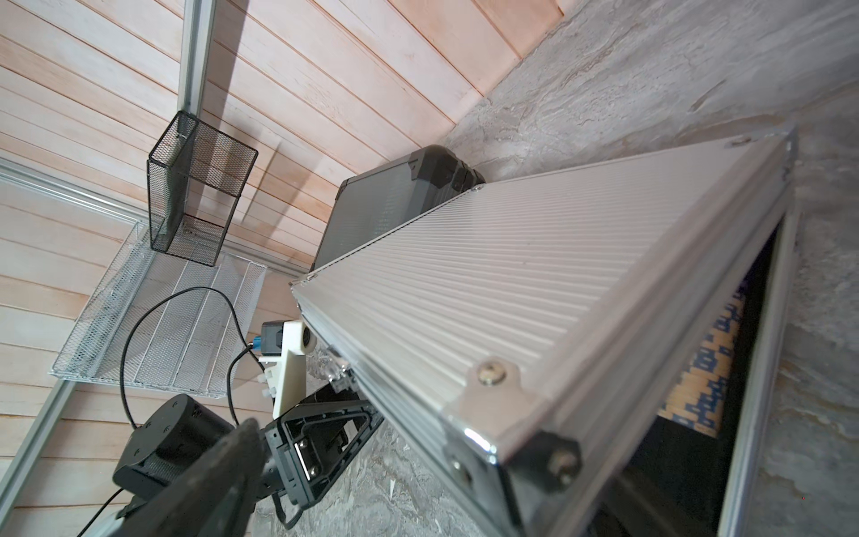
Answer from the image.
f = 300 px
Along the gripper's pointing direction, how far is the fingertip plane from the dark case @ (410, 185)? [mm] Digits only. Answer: 274
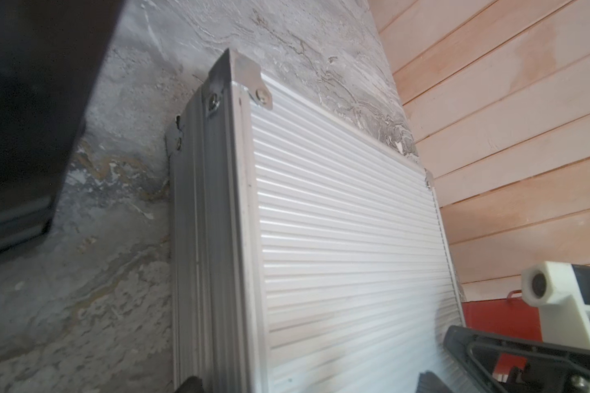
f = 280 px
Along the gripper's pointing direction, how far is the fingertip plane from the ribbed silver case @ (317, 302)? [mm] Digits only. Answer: 24
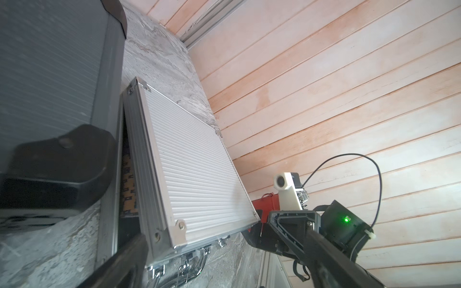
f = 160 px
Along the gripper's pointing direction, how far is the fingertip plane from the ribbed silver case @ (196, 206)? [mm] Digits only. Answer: 72
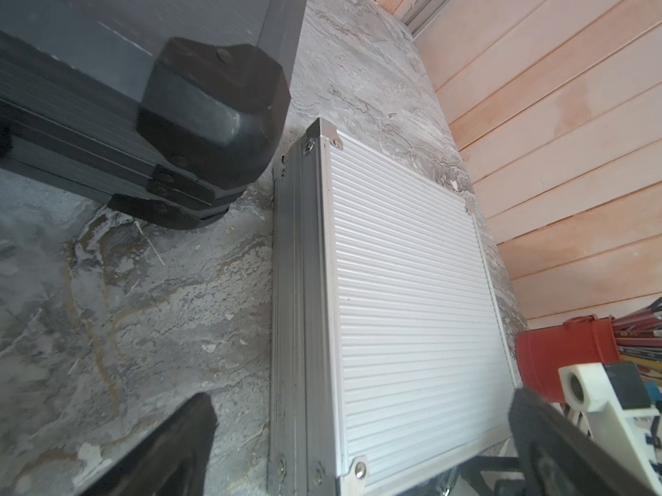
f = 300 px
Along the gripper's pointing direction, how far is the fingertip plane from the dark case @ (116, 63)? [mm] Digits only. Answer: 44
